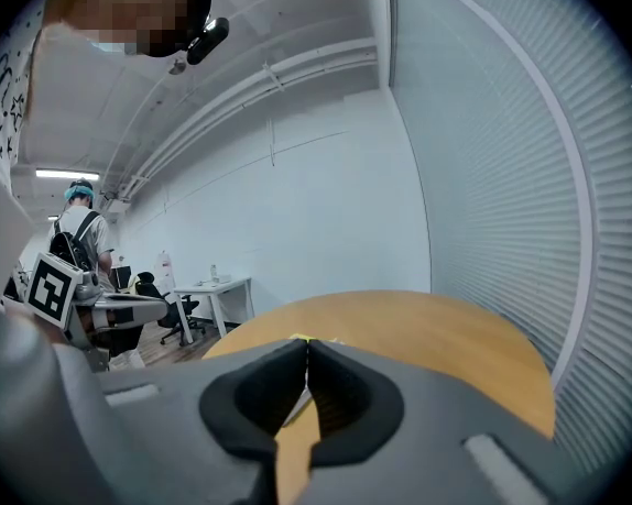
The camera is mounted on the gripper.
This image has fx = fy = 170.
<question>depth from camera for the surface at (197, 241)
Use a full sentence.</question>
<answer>The depth of the surface at (197, 241) is 229.0 centimeters.</answer>
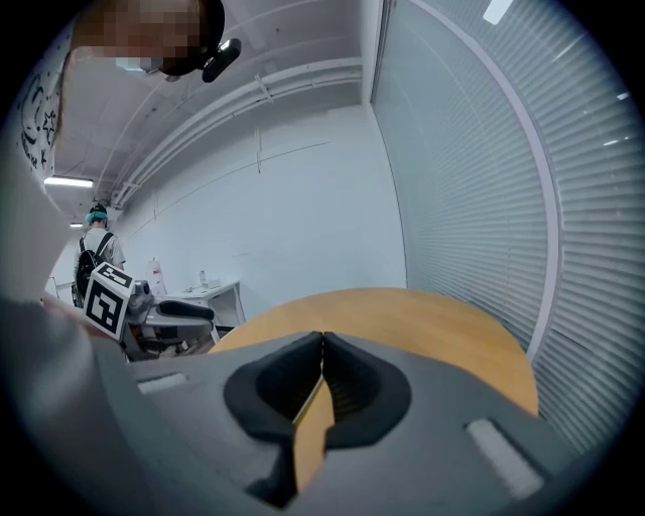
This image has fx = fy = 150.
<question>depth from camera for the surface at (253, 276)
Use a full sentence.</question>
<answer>The depth of the surface at (253, 276) is 180.5 centimeters.</answer>
